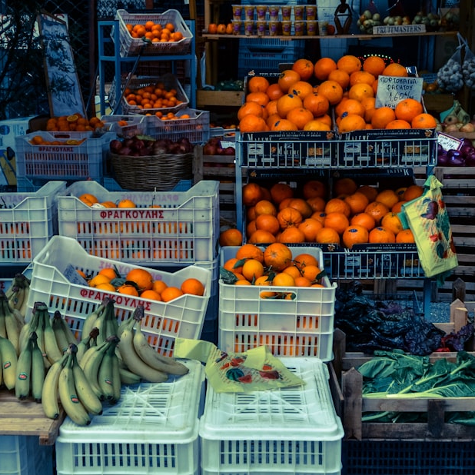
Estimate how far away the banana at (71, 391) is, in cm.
327.1
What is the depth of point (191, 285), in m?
4.176
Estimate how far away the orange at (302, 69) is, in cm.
536.3
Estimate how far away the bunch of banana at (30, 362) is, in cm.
344.9
